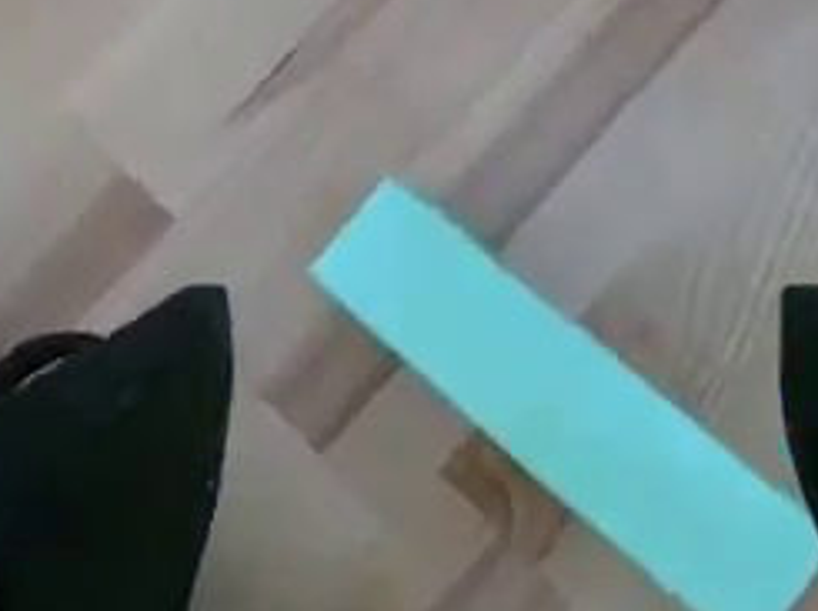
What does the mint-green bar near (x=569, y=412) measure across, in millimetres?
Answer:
Roughly 27 mm.
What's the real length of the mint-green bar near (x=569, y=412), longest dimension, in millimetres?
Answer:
Around 110 mm long.
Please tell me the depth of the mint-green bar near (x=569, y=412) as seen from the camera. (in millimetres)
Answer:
204 mm from the camera.
